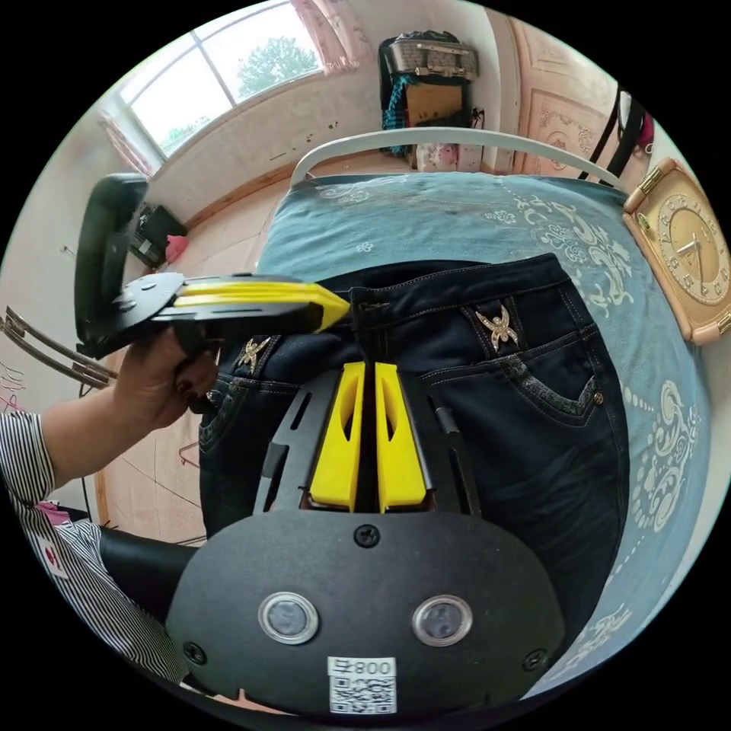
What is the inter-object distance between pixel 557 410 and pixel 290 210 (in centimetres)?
52.5

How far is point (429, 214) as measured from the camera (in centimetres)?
27.1

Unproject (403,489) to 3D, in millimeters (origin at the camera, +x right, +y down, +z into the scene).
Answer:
(11, 37, 62)

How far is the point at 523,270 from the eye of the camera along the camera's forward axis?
19.2 centimetres

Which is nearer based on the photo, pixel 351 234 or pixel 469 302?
pixel 469 302

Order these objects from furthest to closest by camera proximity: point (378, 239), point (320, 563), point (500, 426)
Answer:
point (378, 239) → point (500, 426) → point (320, 563)

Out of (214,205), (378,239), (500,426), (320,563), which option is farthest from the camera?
(214,205)

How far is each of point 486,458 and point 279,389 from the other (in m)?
0.204

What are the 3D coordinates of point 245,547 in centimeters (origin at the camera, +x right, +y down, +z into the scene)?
(-3.2, 4.5, 3.8)

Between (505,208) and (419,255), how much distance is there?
0.210 m

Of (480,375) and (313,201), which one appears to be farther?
(313,201)

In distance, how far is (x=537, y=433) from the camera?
0.157 m

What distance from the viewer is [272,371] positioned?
21.0cm

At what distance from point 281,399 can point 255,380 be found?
40mm

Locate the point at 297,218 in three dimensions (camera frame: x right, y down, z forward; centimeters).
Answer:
(-13.3, -28.3, 32.2)

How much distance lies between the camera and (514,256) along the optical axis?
0.225 meters

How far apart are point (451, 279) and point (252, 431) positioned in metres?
0.259

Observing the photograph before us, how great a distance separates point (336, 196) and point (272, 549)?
47.4cm

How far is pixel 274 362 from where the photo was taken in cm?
21.2

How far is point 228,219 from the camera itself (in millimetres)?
1551

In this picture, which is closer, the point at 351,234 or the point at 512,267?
the point at 512,267

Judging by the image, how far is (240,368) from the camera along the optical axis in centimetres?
22.2

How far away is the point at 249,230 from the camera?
1.388 m
